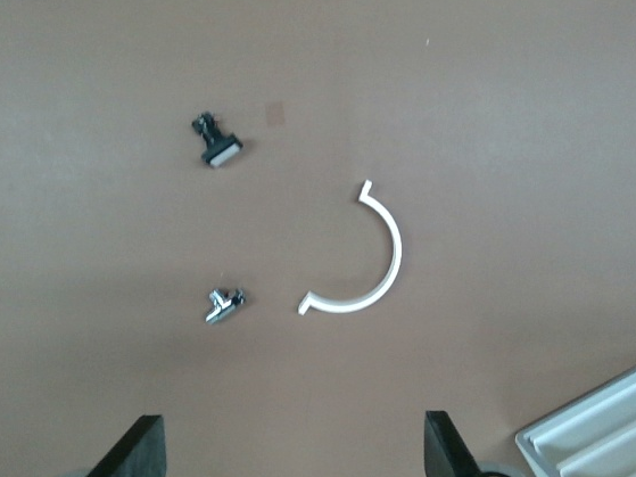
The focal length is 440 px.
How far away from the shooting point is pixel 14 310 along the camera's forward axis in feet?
1.99

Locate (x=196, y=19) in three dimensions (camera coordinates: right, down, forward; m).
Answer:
(-0.153, -0.275, 0.567)

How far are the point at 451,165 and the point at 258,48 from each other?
11.47 inches

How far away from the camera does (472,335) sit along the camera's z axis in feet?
2.01

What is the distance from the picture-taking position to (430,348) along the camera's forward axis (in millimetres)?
615

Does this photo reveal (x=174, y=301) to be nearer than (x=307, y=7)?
No

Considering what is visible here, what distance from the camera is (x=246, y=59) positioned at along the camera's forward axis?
0.57 metres

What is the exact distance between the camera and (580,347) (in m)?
0.61

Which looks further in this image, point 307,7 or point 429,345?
point 429,345

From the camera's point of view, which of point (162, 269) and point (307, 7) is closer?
point (307, 7)

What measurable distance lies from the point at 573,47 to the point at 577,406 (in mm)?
485

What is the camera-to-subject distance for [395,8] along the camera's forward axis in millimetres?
565

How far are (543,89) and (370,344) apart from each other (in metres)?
0.41

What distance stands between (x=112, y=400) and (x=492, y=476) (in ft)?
2.09

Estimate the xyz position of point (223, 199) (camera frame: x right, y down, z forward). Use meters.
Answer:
(-0.125, -0.051, 0.592)

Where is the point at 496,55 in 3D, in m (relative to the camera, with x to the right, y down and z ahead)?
(0.230, -0.236, 0.571)

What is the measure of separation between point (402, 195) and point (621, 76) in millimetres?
324

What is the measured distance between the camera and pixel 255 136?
582 mm

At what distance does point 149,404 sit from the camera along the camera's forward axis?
2.041ft

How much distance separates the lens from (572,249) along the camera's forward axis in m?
0.60

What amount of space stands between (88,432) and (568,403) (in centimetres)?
69.6
